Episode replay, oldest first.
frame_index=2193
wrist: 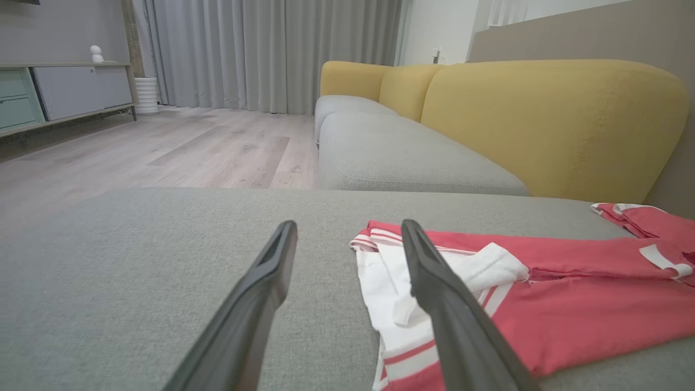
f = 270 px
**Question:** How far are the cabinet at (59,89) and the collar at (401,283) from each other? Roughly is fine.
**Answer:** 243cm

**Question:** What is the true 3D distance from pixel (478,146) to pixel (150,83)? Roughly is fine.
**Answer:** 304cm

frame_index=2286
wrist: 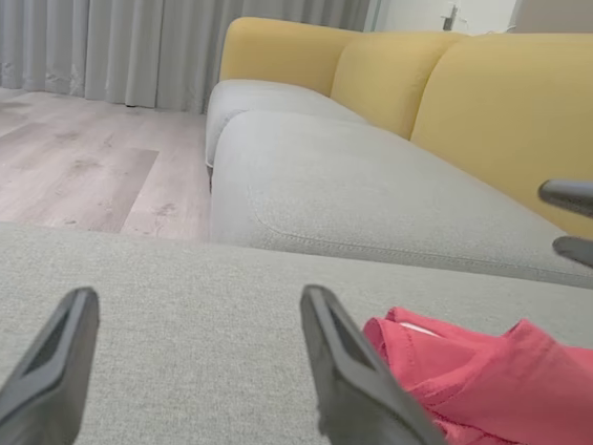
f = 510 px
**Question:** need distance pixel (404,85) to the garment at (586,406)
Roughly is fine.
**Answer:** 172cm

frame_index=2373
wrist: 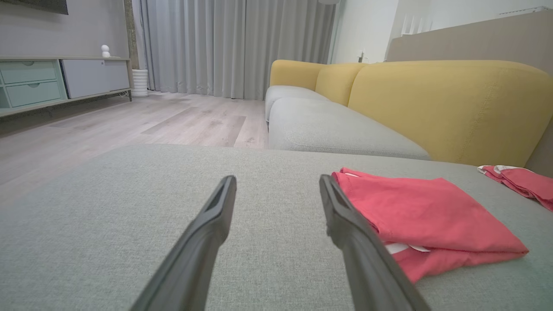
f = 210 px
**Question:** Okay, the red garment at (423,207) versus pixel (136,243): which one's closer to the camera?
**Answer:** pixel (136,243)

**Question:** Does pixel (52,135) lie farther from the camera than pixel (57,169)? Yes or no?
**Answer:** yes

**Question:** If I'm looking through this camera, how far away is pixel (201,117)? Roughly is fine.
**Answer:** 217cm

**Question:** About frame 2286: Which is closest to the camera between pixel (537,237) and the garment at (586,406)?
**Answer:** the garment at (586,406)

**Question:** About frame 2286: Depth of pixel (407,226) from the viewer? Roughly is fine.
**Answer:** 76cm

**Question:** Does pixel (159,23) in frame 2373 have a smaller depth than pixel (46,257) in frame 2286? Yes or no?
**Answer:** no

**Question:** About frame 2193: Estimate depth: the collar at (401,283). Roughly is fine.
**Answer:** 24cm

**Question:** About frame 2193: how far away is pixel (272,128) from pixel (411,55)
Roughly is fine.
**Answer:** 158cm

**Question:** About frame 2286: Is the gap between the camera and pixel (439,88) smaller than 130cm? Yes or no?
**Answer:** no

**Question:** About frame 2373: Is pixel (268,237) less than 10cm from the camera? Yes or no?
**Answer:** no

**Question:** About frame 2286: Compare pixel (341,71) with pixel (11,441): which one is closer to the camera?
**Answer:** pixel (11,441)

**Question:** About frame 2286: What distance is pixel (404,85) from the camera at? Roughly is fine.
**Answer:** 186cm

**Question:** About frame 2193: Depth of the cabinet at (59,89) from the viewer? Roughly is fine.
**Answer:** 157cm

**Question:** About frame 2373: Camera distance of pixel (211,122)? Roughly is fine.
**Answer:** 202cm

